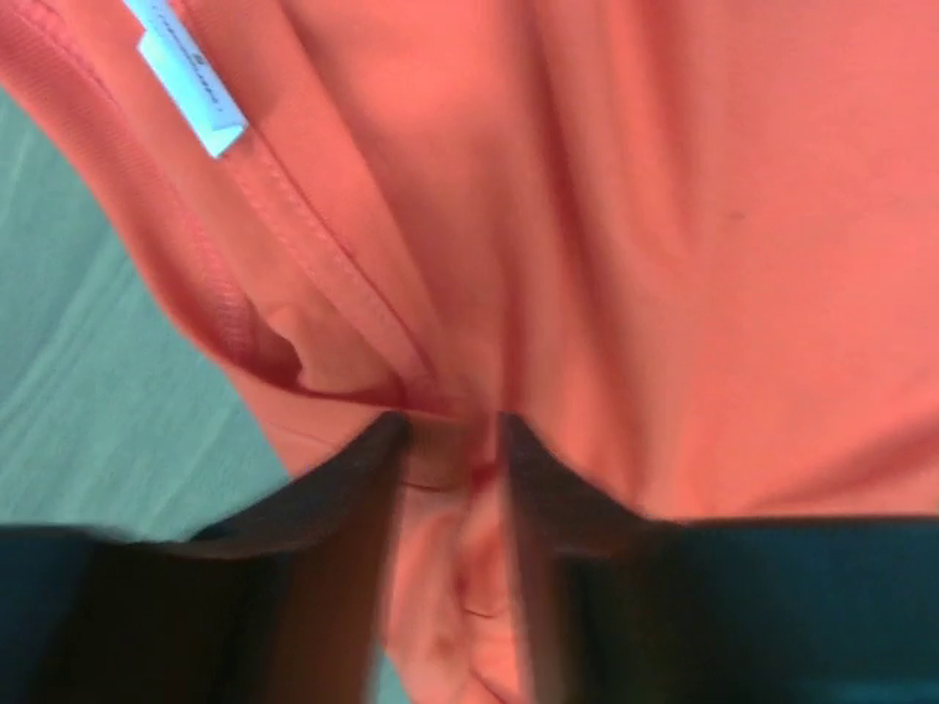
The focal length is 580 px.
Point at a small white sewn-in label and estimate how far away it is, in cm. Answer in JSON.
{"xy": [185, 77], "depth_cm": 12.2}
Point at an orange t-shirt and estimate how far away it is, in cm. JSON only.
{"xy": [704, 220], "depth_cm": 14.4}
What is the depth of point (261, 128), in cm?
13.8
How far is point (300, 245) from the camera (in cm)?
14.7
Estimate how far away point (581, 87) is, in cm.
13.3
